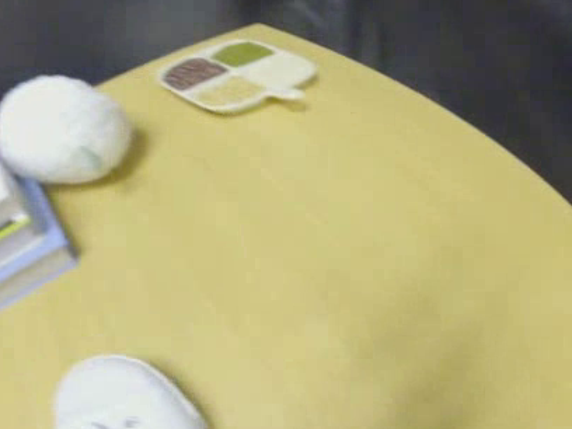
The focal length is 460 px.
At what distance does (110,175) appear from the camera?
45.2 cm

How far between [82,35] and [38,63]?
0.09 m

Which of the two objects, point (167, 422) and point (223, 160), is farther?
point (223, 160)

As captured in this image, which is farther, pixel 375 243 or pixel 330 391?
pixel 375 243

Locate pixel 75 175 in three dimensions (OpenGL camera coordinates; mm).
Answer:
(-191, 47, -402)

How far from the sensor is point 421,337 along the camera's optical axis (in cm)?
30.4

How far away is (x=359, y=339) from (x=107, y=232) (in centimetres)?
24.2

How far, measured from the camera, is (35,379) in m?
0.28

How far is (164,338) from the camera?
12.06 inches

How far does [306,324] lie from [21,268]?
23.5cm

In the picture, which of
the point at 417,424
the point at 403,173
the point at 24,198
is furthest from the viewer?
the point at 403,173

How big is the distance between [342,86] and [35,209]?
1.245 ft

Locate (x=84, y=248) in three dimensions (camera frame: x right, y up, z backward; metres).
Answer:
(-0.177, -0.032, -0.379)

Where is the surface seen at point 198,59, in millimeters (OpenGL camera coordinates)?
(-93, 245, -600)

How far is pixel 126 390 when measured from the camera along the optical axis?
0.23 meters

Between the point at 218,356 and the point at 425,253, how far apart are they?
0.19 meters

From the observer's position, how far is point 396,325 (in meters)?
0.31

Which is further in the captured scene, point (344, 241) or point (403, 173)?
point (403, 173)

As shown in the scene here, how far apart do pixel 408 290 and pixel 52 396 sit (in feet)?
0.91

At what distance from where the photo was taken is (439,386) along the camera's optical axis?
278mm

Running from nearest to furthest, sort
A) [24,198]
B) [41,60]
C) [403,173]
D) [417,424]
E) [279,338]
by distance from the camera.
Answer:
[417,424] → [279,338] → [24,198] → [403,173] → [41,60]

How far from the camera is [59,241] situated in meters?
0.35

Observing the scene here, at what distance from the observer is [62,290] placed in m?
0.35
